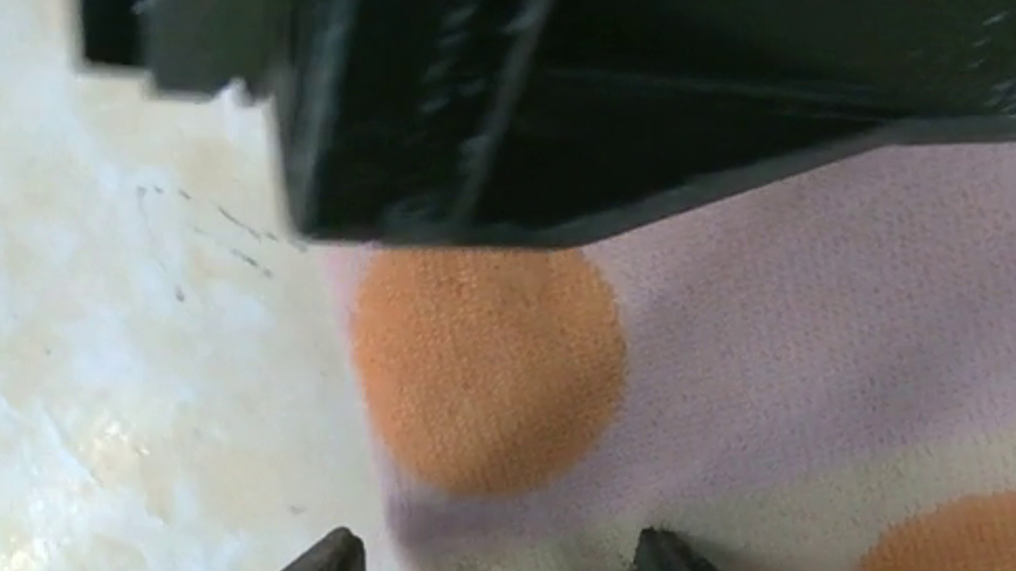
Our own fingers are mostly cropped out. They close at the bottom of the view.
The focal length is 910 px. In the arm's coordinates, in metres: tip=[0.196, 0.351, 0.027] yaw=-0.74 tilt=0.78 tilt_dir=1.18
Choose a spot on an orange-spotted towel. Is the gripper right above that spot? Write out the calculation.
Orange-spotted towel: at (994, 383)
Spot straight below the gripper: (534, 524)
Error right in the image ≈ 0.072 m
Error up in the image ≈ 0.029 m
Image right, in the arm's axes = (cos(yaw), sin(yaw)) = (cos(-0.74), sin(-0.74)) = (0.738, -0.674)
Image up, in the arm's axes = (-sin(yaw), cos(yaw)) = (0.674, 0.738)
Move = error right × image right + error up × image up = 0.072 × (0.738, -0.674) + 0.029 × (0.674, 0.738) = (0.073, -0.027) m
New position = tip + move = (0.196, 0.351) + (0.073, -0.027) = (0.269, 0.324) m
Length of the move = √(0.073² + (-0.027)²) = 0.078 m
Lined up (within 0.02 m)? 0.078 ≥ 0.02, so no
